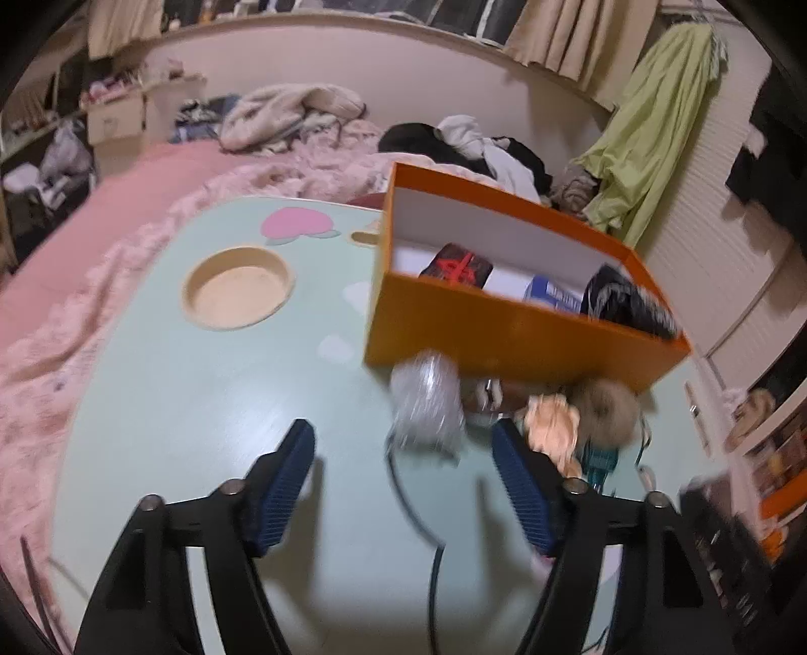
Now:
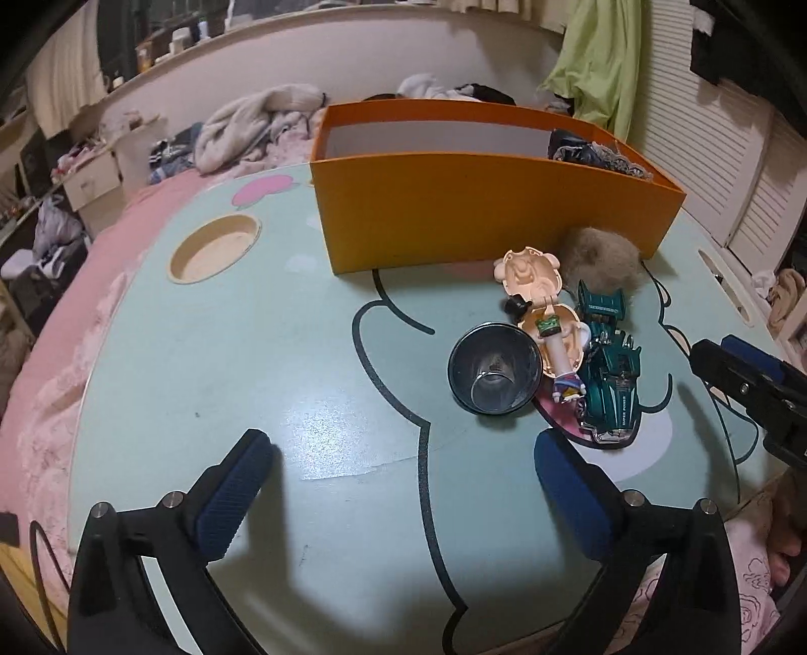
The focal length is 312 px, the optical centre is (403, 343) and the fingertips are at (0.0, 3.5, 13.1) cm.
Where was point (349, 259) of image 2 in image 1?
[384, 356]
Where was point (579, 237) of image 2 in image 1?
[595, 388]
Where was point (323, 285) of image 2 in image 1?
[357, 386]
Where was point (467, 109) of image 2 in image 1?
[524, 208]
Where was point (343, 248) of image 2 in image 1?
[382, 346]
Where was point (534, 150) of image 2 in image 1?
[575, 269]
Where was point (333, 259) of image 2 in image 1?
[369, 352]
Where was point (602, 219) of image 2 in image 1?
[615, 368]
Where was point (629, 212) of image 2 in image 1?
[641, 364]
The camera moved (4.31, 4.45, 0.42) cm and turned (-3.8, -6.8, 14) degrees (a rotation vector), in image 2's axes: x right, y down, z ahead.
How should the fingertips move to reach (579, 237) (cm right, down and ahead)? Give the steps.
Same point in image 1: (595, 388)
Lens distortion: too large to triangulate
Depth ≈ 13.7 cm
Right of the camera ≈ 9.2 cm
Down from the camera ≈ -5.5 cm
From the fingertips = (right, down, depth) - fingertips = (9.2, -5.5, 13.7) - (0.0, 3.5, 13.1) = (9.2, -9.0, 0.6) cm
Is that point where the fingertips would close? no
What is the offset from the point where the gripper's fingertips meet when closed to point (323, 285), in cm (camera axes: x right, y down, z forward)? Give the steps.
Same point in image 1: (357, 386)
Lens distortion: small
Without the rotation = (357, 386) rotated by (3.8, 6.8, -14) degrees = (403, 370)
Parallax in y = 370 - 285 = 85 px
Pixels from centre = 370 - 343 = 27 px
Depth = (focal length · move down - pixels from centre · move ahead) / parallax = (312 · 4.45 - 27 · 0.42) / 85 = (1388.4 - 11.34) / 85 = 1377.06 / 85 = 16.2 cm
Right of the camera ≈ -4.3 cm
Down from the camera ≈ -3.1 cm
From the fingertips = (right, down, depth) - fingertips = (-4.3, -3.1, 16.2) - (0.0, 3.5, 13.1) = (-4.3, -6.6, 3.1) cm
Is that point where the fingertips would close? no
